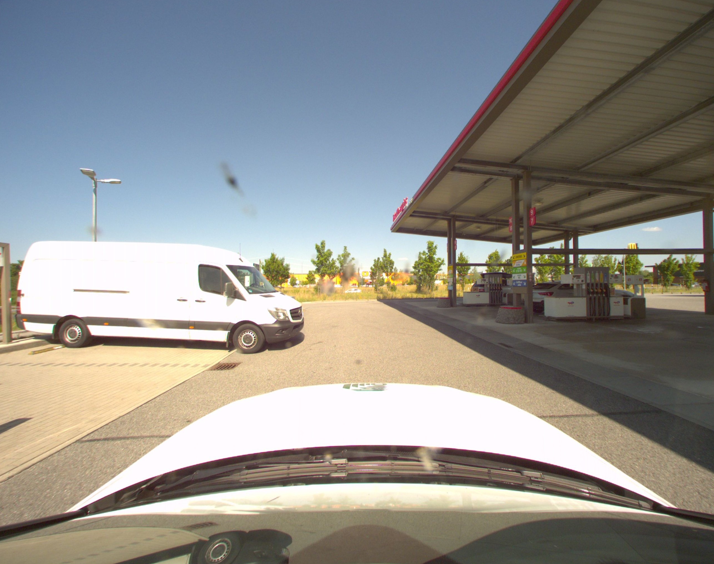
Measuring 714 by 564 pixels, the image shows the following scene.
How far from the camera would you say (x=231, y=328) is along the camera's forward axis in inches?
249

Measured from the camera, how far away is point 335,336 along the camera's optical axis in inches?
316

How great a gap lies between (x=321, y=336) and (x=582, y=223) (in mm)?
18681

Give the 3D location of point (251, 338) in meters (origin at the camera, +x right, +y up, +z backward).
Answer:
(-2.44, -1.29, -6.35)

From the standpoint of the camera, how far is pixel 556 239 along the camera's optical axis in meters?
20.4

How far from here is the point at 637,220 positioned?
14.6 m

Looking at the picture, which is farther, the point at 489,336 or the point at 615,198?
the point at 615,198

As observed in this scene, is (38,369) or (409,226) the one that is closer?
(38,369)

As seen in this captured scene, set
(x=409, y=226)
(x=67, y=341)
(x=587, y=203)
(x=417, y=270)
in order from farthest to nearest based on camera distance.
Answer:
(x=417, y=270) > (x=409, y=226) > (x=587, y=203) > (x=67, y=341)

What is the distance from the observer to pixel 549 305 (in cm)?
1028

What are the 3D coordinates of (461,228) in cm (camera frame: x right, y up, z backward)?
(798, 403, -2038)

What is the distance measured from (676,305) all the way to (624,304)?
7513 mm

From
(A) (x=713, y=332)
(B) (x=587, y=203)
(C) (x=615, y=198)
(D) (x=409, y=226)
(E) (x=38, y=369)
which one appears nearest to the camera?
(E) (x=38, y=369)

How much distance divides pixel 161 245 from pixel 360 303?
17.3 meters

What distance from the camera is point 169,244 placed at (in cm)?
671

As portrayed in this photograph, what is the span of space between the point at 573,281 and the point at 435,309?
6855 mm

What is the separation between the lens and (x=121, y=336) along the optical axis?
21.6ft

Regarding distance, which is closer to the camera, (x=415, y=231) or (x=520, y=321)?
(x=520, y=321)

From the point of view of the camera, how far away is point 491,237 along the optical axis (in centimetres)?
2272

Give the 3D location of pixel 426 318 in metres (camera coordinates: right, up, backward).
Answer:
(3.05, -1.56, -11.78)

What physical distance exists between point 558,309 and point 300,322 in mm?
9413

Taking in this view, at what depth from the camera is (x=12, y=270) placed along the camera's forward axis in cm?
667

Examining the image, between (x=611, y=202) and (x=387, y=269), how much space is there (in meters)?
21.1
